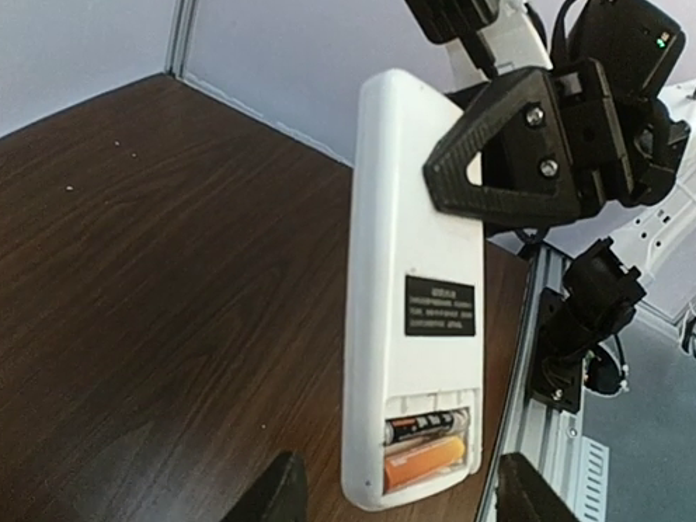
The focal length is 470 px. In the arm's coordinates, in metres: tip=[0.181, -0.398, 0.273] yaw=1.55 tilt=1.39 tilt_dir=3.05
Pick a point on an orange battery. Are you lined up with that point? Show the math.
Orange battery: pixel (404, 467)
Going straight down, the gripper lands at: (368, 510)
Offset right in the image ~ 0.010 m
Offset up in the image ~ 0.013 m
Image right, in the arm's axes = (cos(yaw), sin(yaw)) = (cos(1.55), sin(1.55)) = (0.021, 1.000)
Image up, in the arm's axes = (-sin(yaw), cos(yaw)) = (-1.000, 0.021)
Move = offset right * image right + offset up * image up = 0.010 * (0.021, 1.000) + 0.013 * (-1.000, 0.021) = (-0.013, 0.010) m
New position = tip + move = (0.181, -0.398) + (-0.013, 0.010) = (0.168, -0.388) m
Distance to move = sqrt((-0.013)**2 + 0.010**2) = 0.016 m
Lined up (within 0.02 m)? 0.016 < 0.02, so yes
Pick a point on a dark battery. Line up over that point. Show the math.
Dark battery: pixel (402, 430)
Going straight down, the gripper lands at: (368, 510)
Offset right in the image ~ 0.006 m
Offset up in the image ~ 0.021 m
Image right, in the arm's axes = (cos(yaw), sin(yaw)) = (cos(1.55), sin(1.55)) = (0.021, 1.000)
Image up, in the arm's axes = (-sin(yaw), cos(yaw)) = (-1.000, 0.021)
Move = offset right * image right + offset up * image up = 0.006 * (0.021, 1.000) + 0.021 * (-1.000, 0.021) = (-0.021, 0.006) m
New position = tip + move = (0.181, -0.398) + (-0.021, 0.006) = (0.160, -0.392) m
Distance to move = sqrt((-0.021)**2 + 0.006**2) = 0.022 m
Already lined up (within 0.02 m)? 0.022 >= 0.02, so no
